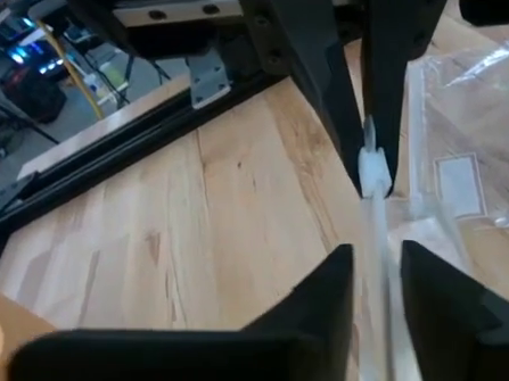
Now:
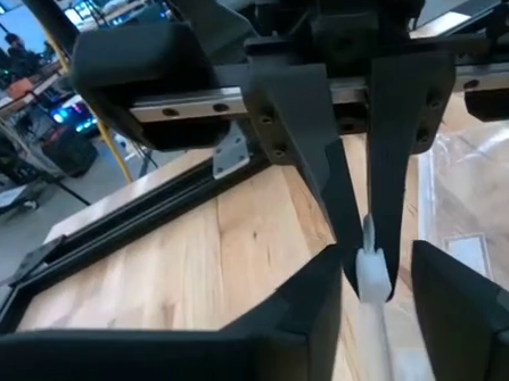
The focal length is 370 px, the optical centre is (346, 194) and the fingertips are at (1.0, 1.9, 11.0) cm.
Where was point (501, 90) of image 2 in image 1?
out of view
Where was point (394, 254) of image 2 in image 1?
[393, 155]
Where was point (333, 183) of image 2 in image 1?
[334, 86]
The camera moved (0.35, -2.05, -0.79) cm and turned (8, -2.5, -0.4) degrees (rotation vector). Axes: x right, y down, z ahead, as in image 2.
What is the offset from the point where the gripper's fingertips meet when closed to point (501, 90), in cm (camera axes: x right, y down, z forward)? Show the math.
Same point in image 1: out of view, so can't triangulate
Estimated depth: about 16.5 cm
Right of the camera = (x - centre x) * depth / focal length = (501 - 346) * 16.5 / 370 = 6.9 cm
Down from the camera = (y - centre y) * depth / focal length = (90 - 194) * 16.5 / 370 = -4.6 cm
Offset = (right, down, depth) - fingertips = (6.9, -4.6, 16.5) - (1.0, 1.9, 11.0) = (5.9, -6.5, 5.5) cm
If I closed now, would that point be between the fingertips? no
